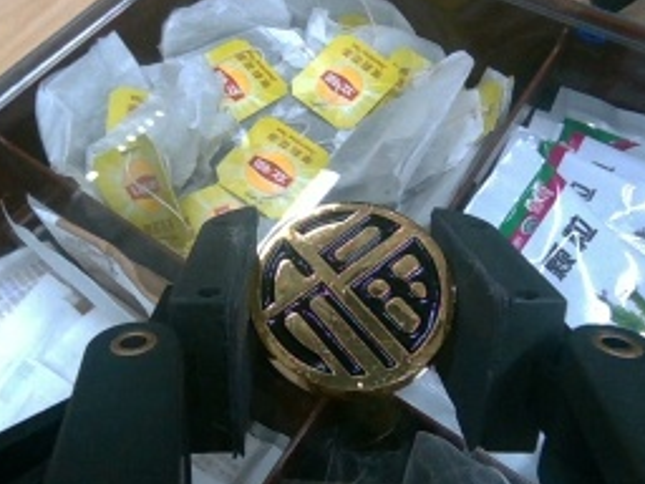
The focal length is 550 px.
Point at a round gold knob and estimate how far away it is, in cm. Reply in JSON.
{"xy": [351, 298], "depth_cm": 8.4}
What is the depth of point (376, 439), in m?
0.12
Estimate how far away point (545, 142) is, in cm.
16.4
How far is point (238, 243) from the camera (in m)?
0.09
